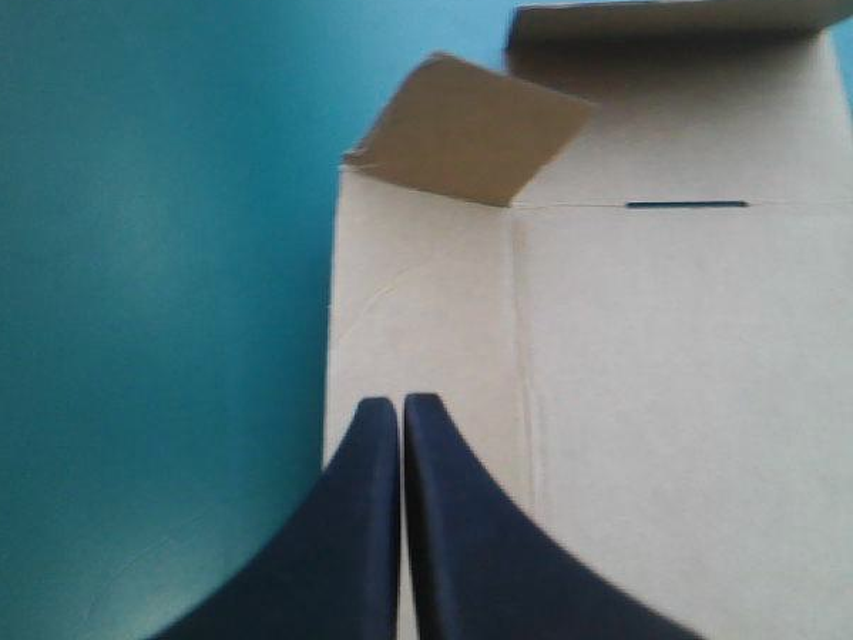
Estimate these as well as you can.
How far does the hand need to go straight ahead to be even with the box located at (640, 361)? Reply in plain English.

About 198 mm, forward only.

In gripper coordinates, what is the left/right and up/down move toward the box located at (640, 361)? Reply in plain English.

It's 119 mm to the right and 92 mm down.

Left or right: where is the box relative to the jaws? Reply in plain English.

right

